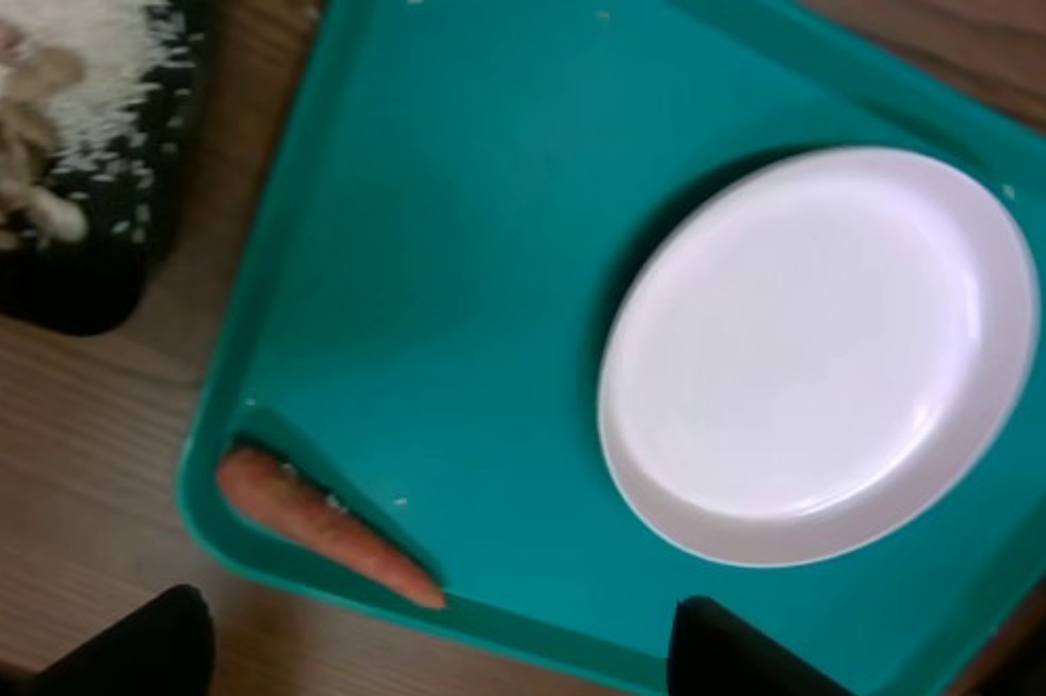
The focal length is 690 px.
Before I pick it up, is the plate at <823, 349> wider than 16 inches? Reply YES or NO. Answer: NO
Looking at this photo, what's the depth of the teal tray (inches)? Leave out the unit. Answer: 10.4
